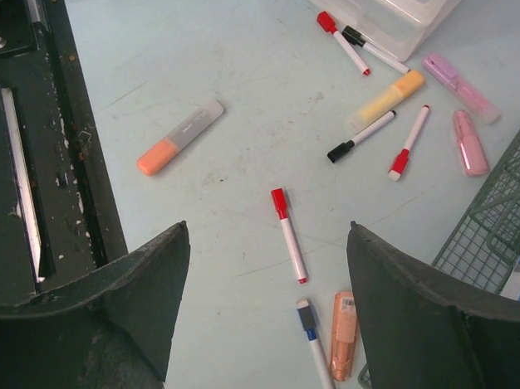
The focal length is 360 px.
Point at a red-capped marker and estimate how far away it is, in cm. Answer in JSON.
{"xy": [279, 197], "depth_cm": 39.3}
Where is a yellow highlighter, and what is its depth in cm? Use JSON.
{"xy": [411, 81], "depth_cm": 44.3}
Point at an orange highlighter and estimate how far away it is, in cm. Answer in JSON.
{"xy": [345, 324], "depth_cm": 36.0}
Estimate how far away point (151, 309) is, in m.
0.100
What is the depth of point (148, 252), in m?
0.108
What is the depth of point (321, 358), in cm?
35.5
